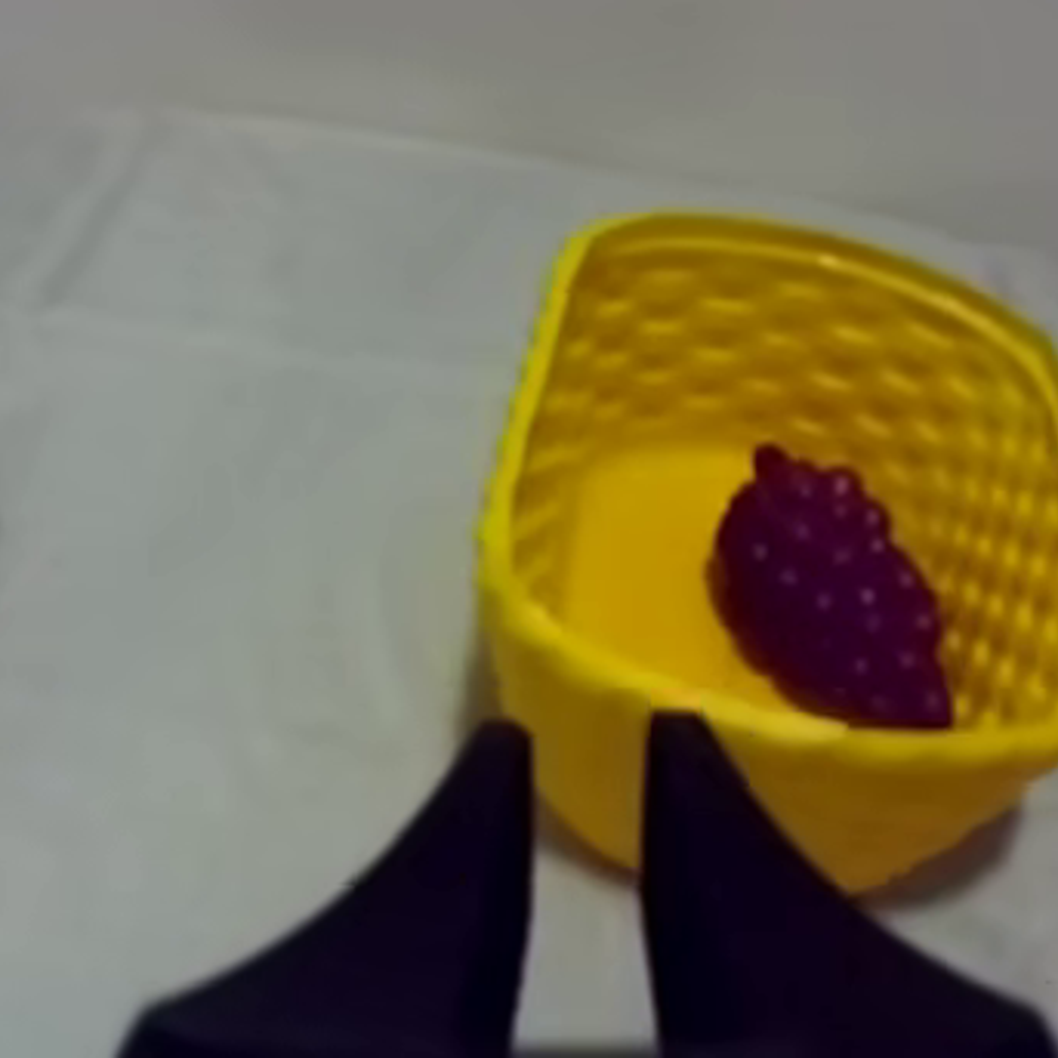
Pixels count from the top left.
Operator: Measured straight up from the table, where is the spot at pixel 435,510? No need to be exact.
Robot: approx. 0 in
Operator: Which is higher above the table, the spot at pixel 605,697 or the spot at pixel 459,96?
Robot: the spot at pixel 605,697
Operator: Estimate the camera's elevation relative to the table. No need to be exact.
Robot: approx. 13 in
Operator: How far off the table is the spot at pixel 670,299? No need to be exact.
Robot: approx. 3 in
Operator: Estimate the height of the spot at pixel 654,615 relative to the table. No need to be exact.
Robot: approx. 0 in
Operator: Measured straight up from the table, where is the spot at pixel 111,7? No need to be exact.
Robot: approx. 2 in
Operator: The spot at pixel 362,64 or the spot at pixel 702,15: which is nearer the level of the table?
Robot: the spot at pixel 362,64
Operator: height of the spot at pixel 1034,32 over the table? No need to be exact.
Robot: approx. 5 in
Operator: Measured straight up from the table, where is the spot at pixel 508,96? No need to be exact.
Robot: approx. 1 in
